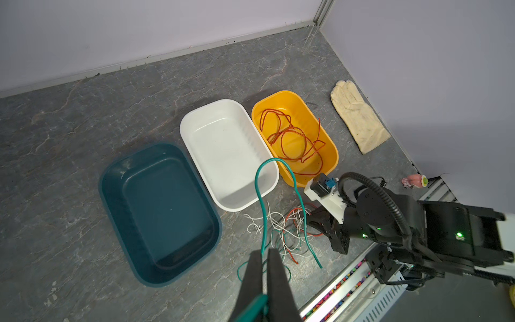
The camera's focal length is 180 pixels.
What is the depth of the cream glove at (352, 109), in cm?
57.2
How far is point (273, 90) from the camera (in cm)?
57.9
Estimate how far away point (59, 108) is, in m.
0.425
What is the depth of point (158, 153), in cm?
40.8
